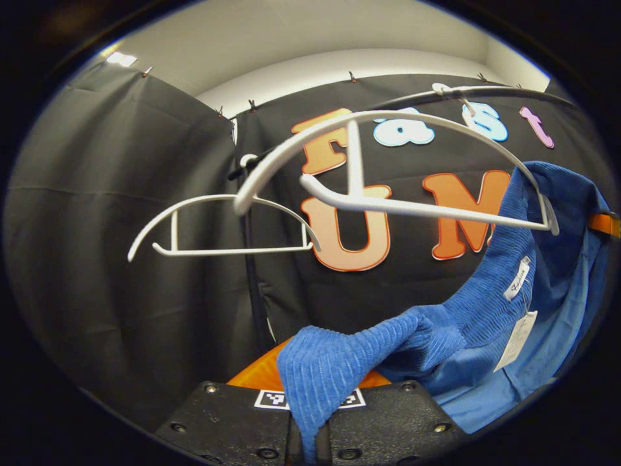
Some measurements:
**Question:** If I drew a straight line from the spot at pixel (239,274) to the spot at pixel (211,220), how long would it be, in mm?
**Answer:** 261 millimetres.

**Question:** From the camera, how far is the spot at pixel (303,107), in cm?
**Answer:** 82.9 centimetres.

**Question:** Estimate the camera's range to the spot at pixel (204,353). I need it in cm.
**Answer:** 47.7 centimetres.

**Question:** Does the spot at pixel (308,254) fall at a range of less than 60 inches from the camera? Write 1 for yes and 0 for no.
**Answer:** 1

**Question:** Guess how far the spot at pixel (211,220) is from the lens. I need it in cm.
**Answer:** 70.5 centimetres.

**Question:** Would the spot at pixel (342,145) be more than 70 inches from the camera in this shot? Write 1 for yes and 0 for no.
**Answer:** 0

